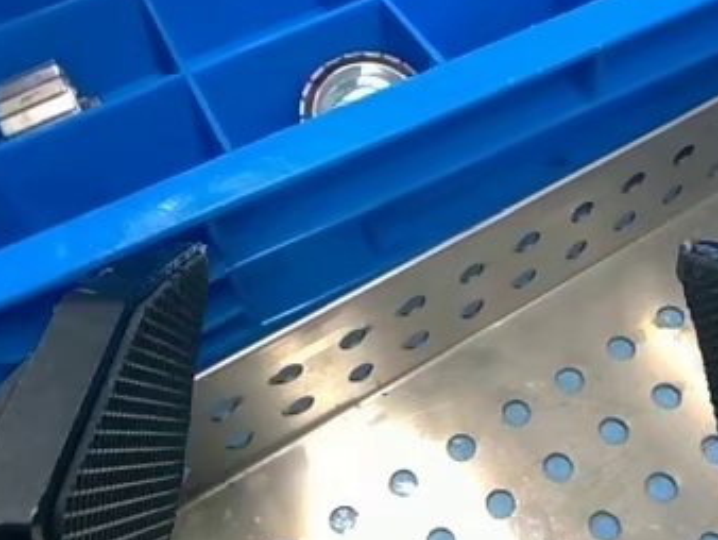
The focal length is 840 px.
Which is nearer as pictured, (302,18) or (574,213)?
(574,213)

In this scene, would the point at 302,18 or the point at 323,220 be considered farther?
the point at 302,18

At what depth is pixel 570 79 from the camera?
187 mm

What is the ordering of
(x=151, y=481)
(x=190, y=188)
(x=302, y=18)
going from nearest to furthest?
1. (x=151, y=481)
2. (x=190, y=188)
3. (x=302, y=18)

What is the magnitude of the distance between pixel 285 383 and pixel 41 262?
0.057m

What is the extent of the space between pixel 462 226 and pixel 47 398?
0.514ft

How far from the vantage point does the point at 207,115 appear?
0.205 meters

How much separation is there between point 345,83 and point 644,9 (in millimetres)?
75

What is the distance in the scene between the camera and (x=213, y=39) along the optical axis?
0.260 m

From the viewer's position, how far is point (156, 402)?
8.3cm

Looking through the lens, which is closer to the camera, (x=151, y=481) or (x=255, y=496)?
(x=151, y=481)

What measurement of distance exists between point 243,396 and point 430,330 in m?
0.048

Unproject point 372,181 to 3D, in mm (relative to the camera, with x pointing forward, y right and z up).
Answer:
(179, 3, 19)

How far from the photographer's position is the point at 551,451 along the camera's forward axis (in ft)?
0.653

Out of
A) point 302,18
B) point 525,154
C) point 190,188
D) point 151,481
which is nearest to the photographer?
point 151,481

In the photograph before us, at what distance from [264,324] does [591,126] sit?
94 mm

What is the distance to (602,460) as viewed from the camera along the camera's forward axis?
0.649 ft

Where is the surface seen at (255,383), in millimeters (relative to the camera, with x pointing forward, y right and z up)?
(175, -21, -23)

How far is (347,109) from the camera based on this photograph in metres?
0.171

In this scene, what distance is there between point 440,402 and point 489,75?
79 mm

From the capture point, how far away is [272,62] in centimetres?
21.9

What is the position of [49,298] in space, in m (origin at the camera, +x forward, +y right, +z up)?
(0.161, -0.059, -0.005)

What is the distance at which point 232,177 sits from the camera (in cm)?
16.3
